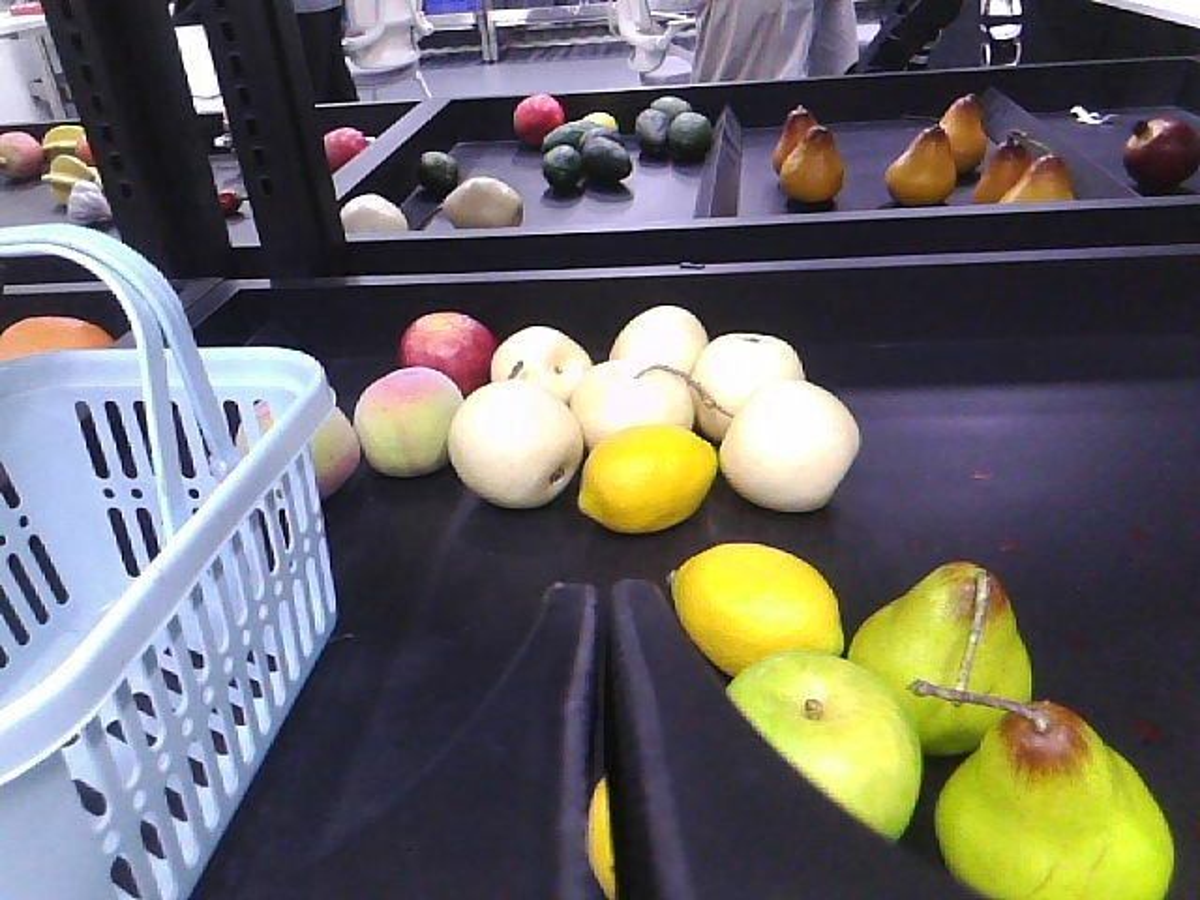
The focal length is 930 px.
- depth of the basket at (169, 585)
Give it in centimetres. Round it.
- 32 centimetres
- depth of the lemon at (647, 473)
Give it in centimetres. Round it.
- 55 centimetres
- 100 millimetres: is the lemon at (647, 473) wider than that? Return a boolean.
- false
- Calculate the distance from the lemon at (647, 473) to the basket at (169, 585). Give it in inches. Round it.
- 11 inches
